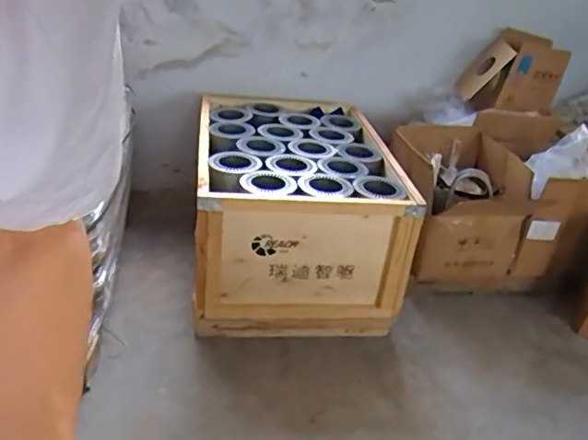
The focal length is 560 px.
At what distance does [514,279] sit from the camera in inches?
78.06

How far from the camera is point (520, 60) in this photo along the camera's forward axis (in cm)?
197.2

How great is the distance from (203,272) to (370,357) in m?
0.56

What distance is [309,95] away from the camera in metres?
2.19

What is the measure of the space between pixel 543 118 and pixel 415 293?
75.8 centimetres

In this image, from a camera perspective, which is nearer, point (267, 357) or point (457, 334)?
point (267, 357)

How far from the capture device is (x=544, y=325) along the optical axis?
193.4 cm

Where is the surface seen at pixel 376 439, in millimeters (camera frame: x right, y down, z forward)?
(212, 566, 1429)

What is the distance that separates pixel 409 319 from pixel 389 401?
0.38 meters

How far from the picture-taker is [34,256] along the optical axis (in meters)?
0.34

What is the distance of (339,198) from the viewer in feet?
4.80

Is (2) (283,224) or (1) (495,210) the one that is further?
(1) (495,210)

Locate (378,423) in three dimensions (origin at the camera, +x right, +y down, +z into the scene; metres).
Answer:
(0.223, 0.539, 1.466)

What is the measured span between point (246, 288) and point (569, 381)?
3.352 feet

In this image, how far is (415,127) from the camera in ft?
6.99

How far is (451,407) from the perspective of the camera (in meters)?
1.48

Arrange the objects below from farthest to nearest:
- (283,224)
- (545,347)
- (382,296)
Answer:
(545,347) > (382,296) > (283,224)

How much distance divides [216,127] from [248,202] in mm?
468

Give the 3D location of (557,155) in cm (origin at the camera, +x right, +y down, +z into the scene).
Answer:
(82.2, -20.3, 173.4)

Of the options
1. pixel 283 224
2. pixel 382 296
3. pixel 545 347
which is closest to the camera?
pixel 283 224

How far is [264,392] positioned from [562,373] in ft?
3.04

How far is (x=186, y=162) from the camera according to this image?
229.2 cm

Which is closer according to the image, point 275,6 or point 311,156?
point 311,156
